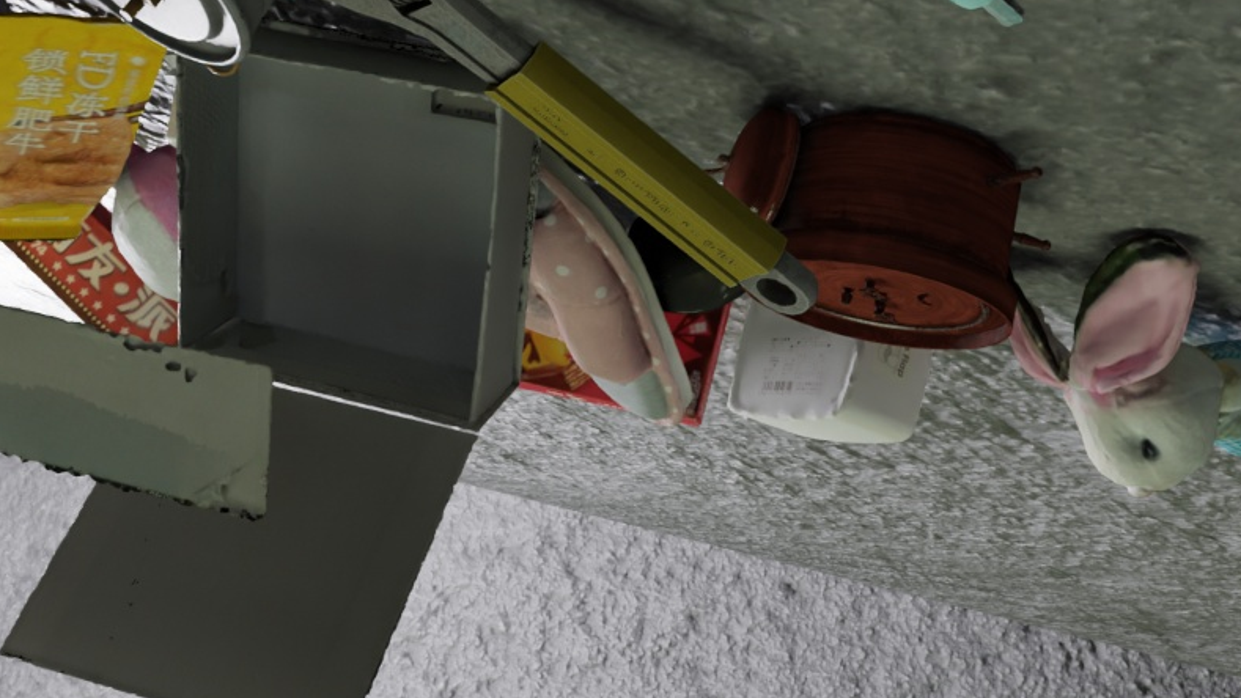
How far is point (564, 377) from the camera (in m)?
0.95
